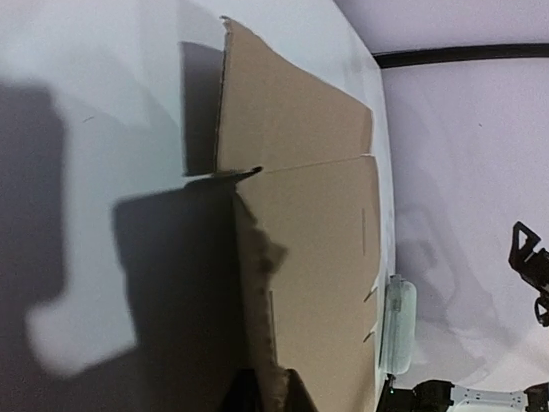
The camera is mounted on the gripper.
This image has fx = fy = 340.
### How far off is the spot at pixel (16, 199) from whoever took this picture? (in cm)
About 6.5cm

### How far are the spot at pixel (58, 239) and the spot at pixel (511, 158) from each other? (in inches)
About 34.1in

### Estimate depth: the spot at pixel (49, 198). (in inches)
About 2.9in

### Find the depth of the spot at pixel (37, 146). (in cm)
About 7.1cm

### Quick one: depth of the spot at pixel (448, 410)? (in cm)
About 56.8cm

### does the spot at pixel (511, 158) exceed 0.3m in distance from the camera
Yes

